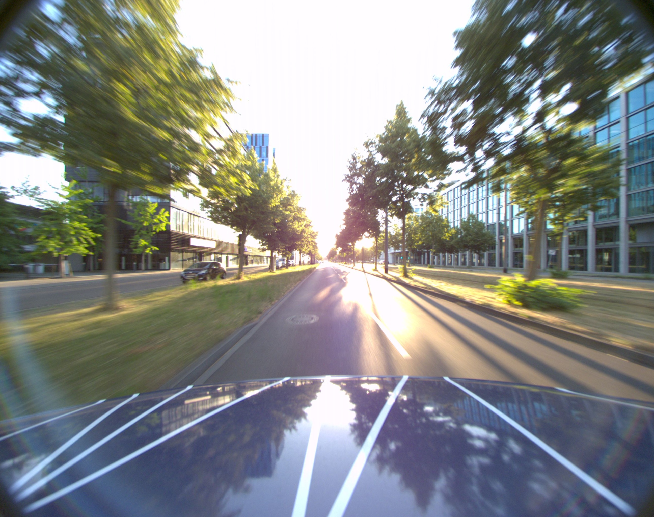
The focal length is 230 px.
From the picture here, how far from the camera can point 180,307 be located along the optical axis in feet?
24.6

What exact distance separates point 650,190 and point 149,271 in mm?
62095

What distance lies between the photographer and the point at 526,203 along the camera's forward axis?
702 inches

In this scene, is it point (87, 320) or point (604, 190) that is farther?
point (604, 190)

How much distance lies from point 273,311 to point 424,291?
6.87 meters

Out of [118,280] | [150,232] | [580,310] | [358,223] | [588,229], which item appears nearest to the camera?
[580,310]

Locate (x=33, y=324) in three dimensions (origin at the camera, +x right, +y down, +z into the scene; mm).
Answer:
(-7207, 1532, 5613)

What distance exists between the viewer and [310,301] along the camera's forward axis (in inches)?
366

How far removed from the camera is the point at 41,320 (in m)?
6.12

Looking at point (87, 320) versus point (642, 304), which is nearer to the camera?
point (87, 320)

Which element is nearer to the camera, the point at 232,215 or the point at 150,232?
the point at 232,215

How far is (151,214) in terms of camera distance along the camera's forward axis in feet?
79.9

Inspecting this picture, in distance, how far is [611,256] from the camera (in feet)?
115

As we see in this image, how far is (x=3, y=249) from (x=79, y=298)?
16374 millimetres

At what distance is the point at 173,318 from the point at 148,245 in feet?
82.9

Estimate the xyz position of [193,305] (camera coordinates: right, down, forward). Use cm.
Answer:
(-463, 153, 787)

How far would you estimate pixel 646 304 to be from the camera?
762 cm

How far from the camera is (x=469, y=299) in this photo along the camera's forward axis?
8002mm

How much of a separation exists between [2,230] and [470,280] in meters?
34.7

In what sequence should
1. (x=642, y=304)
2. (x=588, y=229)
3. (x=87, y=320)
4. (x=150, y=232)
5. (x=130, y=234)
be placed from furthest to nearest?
(x=588, y=229) → (x=130, y=234) → (x=150, y=232) → (x=642, y=304) → (x=87, y=320)

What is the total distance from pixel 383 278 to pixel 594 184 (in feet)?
44.0

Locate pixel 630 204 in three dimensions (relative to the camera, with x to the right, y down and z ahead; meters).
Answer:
(40.58, -7.64, 30.86)

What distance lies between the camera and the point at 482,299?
8121 millimetres
